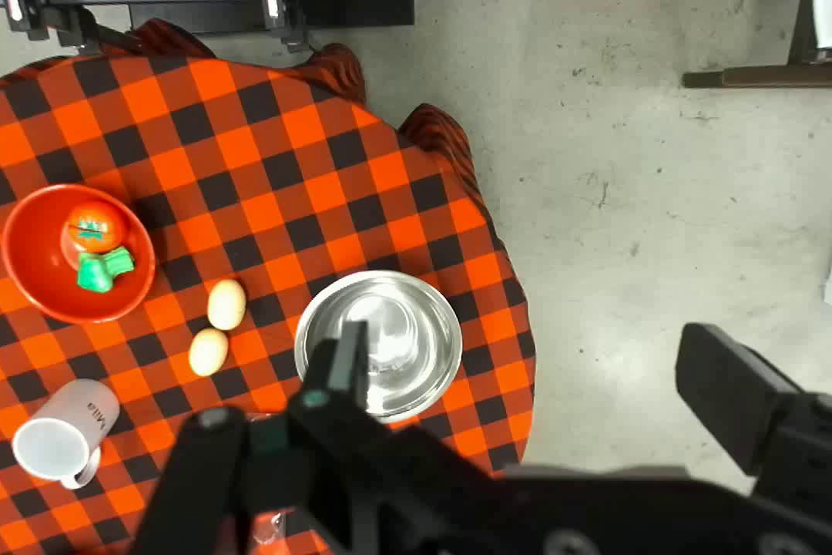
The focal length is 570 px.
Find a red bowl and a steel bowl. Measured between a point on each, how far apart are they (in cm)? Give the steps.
Red bowl: at (43, 267), depth ≈ 66.0 cm
Steel bowl: at (421, 331), depth ≈ 70.0 cm
Offset in the image plane ≈ 44.7 cm
Depth offset = 70.0 - 66.0 = 4.0 cm
Total distance = √(offset in the image plane² + depth offset²) = √(44.7² + 4.0²) = 44.9 cm
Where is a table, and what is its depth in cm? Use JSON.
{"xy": [494, 324], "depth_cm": 74.8}
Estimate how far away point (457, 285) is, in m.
0.730
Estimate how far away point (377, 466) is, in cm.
9.0
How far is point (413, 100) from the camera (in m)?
1.342
